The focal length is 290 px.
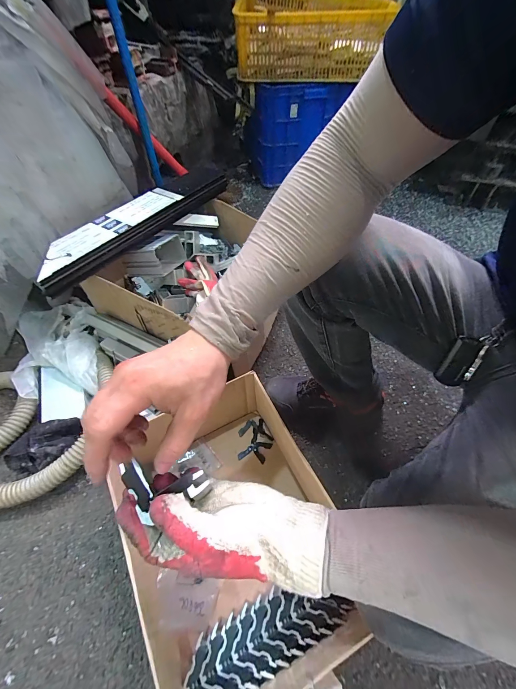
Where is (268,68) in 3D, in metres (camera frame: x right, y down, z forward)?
(0.042, -1.108, 1.165)

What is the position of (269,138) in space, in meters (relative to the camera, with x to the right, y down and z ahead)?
(0.051, -0.924, 1.303)

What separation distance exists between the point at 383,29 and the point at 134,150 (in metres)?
1.02

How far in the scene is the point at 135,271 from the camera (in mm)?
835

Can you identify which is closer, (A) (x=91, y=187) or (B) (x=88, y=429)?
(B) (x=88, y=429)

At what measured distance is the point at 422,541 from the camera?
23.2cm

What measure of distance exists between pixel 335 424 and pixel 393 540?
483 millimetres

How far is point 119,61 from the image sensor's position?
0.90m

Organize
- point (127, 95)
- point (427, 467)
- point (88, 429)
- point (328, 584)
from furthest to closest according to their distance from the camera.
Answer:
1. point (127, 95)
2. point (427, 467)
3. point (328, 584)
4. point (88, 429)

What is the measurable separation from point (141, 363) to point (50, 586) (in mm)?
594

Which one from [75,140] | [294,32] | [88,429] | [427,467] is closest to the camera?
[88,429]

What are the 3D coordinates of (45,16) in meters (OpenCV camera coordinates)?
(-0.426, -0.654, 0.579)

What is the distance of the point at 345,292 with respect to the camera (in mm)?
360

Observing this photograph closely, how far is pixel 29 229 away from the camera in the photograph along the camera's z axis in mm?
650

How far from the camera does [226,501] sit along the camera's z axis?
0.935 ft

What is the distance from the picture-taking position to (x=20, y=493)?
22.97 inches

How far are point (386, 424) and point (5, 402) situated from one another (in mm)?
989

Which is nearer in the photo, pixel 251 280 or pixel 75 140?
pixel 251 280

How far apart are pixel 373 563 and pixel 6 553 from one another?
71.2cm

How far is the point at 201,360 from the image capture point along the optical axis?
252mm

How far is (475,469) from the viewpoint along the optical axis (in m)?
0.32

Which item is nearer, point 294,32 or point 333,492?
point 333,492

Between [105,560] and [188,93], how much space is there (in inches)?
56.08
